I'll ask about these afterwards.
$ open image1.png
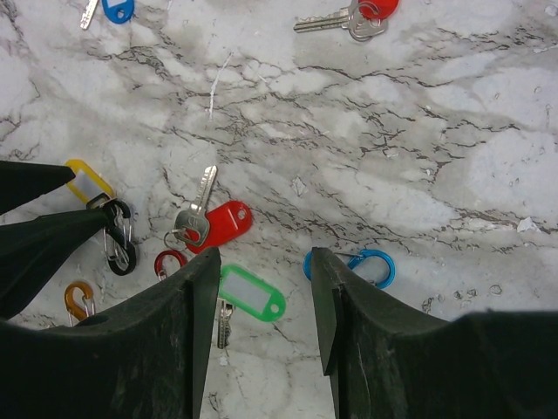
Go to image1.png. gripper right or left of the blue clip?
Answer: left
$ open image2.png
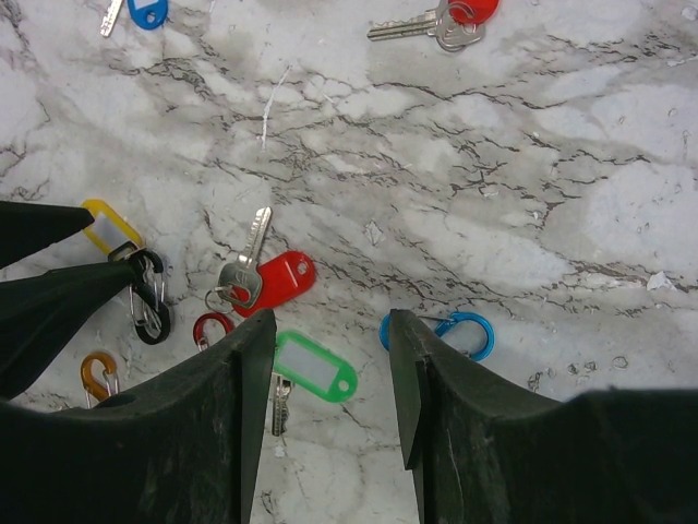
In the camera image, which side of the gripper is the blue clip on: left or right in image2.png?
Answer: right
